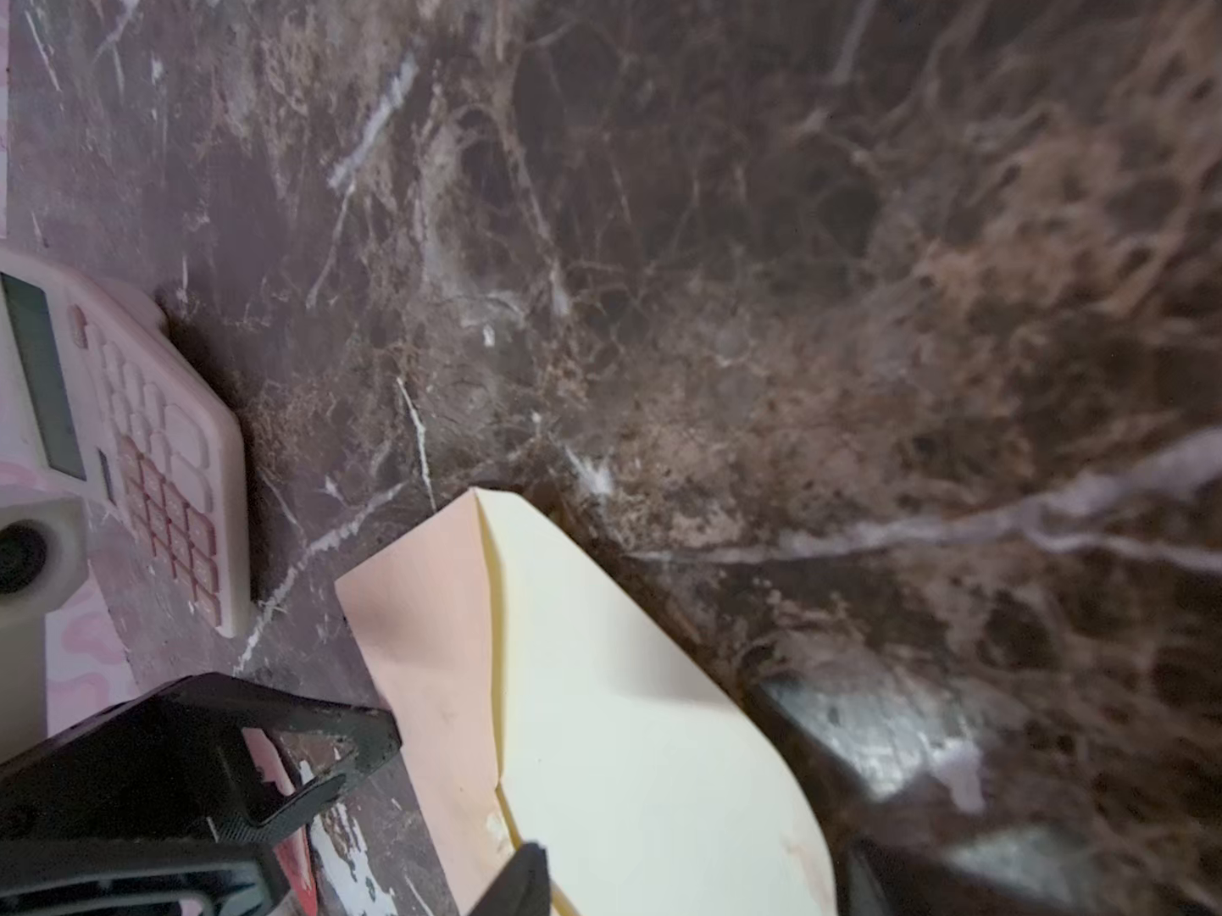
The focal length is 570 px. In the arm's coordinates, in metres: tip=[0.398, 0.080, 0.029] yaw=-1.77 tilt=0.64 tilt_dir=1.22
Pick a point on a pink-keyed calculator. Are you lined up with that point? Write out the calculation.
Pink-keyed calculator: pixel (140, 449)
Going straight down, the gripper lands at: (733, 766)
Offset right in the image ~ -0.281 m
Offset up in the image ~ 0.013 m
Image right, in the arm's axes = (cos(yaw), sin(yaw)) = (cos(-1.77), sin(-1.77)) = (-0.198, -0.980)
Image up, in the arm's axes = (-sin(yaw), cos(yaw)) = (0.980, -0.198)
Move = offset right * image right + offset up * image up = -0.281 * (-0.198, -0.980) + 0.013 * (0.980, -0.198) = (0.068, 0.273) m
Target = tip + move = (0.398, 0.080) + (0.068, 0.273) = (0.466, 0.353) m
Distance to move = sqrt(0.068**2 + 0.273**2) = 0.281 m
Lined up (within 0.02 m)? 0.281 >= 0.02, so no
